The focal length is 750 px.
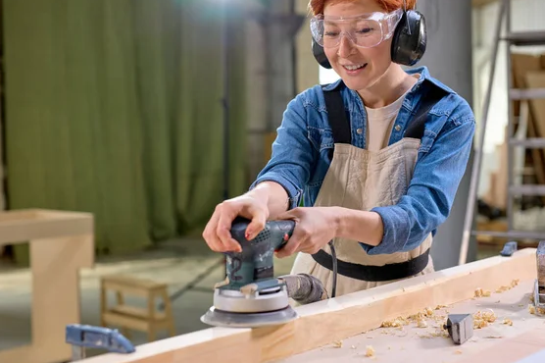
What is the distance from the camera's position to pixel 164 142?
8261 millimetres

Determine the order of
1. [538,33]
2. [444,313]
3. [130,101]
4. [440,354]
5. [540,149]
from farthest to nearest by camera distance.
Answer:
[130,101]
[540,149]
[538,33]
[444,313]
[440,354]

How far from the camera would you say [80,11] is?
7227mm

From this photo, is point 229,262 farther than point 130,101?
No

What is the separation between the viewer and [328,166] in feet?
6.00

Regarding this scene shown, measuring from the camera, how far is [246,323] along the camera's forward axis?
129cm

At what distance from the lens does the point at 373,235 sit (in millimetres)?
1530

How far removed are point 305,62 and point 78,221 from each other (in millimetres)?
3053

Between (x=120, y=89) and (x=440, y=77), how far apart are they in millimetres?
5107

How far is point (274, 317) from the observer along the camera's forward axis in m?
1.31

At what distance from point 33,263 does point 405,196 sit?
300cm

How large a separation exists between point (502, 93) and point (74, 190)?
5581 mm

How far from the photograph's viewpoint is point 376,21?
1.66m

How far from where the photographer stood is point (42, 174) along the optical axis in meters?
7.11

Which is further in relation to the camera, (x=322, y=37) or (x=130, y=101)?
(x=130, y=101)

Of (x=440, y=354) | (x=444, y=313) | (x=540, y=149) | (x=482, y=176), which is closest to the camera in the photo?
(x=440, y=354)

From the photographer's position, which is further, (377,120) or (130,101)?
(130,101)

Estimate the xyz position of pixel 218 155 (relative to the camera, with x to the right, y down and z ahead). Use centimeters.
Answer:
(-65, -31, 895)

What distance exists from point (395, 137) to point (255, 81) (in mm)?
7443

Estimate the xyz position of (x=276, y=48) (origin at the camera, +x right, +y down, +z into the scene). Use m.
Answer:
(0.05, -1.60, 9.04)

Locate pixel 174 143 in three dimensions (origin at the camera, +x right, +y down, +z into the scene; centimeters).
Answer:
(-112, -43, 860)

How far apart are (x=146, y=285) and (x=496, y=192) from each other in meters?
5.75

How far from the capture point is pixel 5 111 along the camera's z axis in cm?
699
